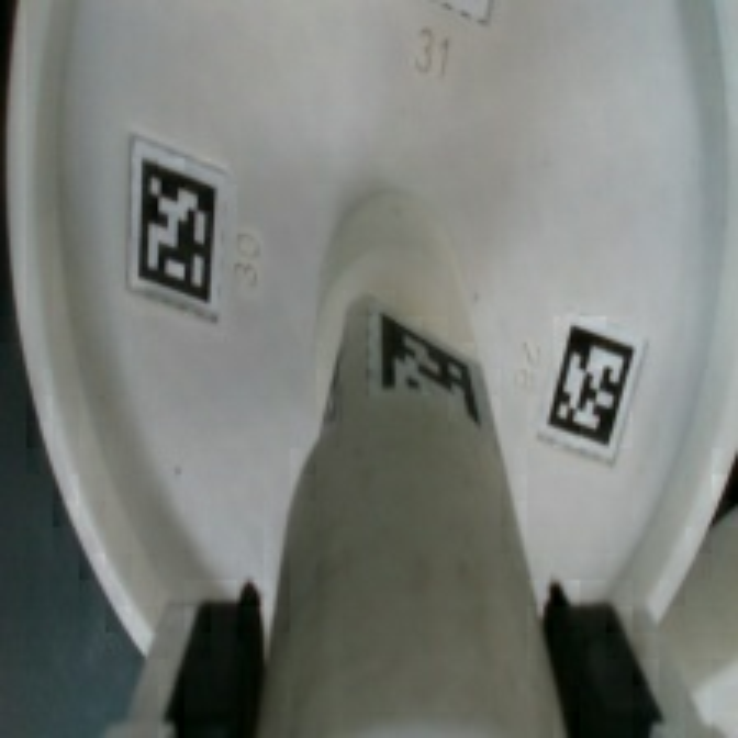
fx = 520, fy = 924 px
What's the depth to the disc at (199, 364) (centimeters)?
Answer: The disc at (199, 364) sits about 16.1 centimeters away.
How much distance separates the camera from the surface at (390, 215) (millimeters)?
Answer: Maybe 145 millimeters.
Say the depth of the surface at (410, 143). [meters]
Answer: 0.143 meters from the camera.
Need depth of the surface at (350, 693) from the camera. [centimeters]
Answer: Looks like 6.1 centimeters.
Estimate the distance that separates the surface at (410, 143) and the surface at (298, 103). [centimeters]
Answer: Best guess: 3.1 centimeters.
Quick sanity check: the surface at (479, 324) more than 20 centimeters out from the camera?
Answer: No.
